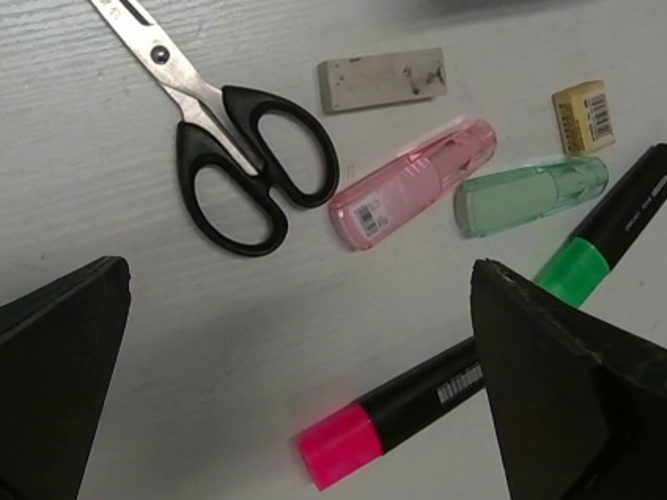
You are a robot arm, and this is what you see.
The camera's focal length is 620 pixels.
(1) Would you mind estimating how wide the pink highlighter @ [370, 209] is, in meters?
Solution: 0.025 m
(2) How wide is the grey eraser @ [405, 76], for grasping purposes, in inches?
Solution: 0.8 in
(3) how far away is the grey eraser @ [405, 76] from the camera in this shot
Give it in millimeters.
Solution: 259 mm
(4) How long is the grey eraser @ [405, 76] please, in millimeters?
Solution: 55 mm
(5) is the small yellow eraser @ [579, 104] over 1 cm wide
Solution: yes
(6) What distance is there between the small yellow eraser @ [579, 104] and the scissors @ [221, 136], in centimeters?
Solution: 17.1 cm
